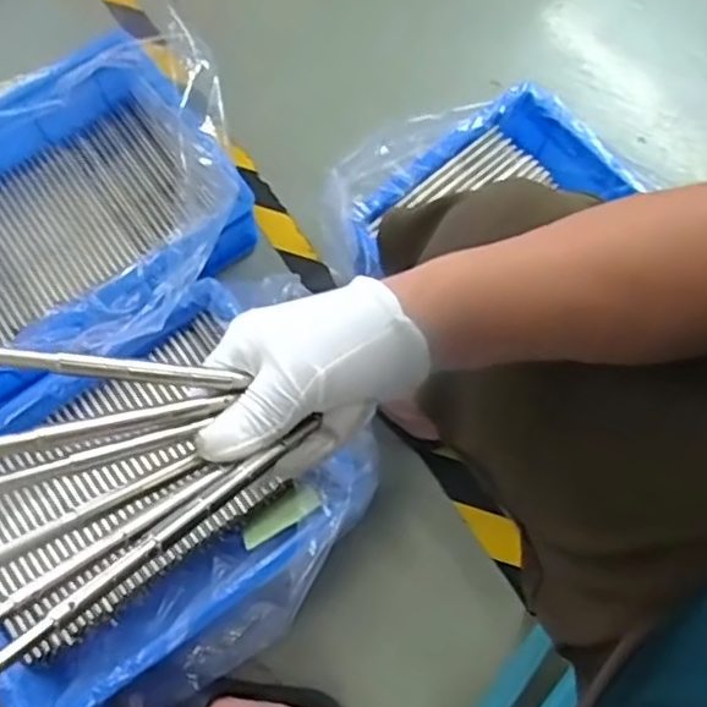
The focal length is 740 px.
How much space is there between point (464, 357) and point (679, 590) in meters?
0.205

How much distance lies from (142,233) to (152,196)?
60mm

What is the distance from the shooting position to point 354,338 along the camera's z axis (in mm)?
322

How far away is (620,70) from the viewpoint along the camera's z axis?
103.6cm

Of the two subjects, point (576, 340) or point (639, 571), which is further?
point (639, 571)

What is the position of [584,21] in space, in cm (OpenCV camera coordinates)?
(34.3, -49.5, 112.2)

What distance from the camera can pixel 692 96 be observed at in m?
1.033

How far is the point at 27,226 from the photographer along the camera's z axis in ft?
3.141

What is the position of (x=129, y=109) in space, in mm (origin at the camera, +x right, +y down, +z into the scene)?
(-309, -335, 1021)

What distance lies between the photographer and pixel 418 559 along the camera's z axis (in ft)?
2.775

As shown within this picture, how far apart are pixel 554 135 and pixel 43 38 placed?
31.21 inches

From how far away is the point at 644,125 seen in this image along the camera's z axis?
1049 millimetres

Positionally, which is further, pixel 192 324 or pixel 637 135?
pixel 637 135

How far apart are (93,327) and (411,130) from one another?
453 millimetres

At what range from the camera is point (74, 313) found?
81.0 centimetres

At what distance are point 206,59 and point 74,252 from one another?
297 mm

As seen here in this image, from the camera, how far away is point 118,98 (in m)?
1.019

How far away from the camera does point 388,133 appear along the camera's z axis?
0.940 metres

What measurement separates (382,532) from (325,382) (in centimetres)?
56.4

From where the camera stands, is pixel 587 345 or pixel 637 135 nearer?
pixel 587 345

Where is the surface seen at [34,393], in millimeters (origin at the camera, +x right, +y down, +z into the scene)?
(-344, 43, 792)

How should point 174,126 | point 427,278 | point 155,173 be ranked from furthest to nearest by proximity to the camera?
point 155,173 > point 174,126 > point 427,278

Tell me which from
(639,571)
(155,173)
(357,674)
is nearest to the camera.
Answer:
(639,571)
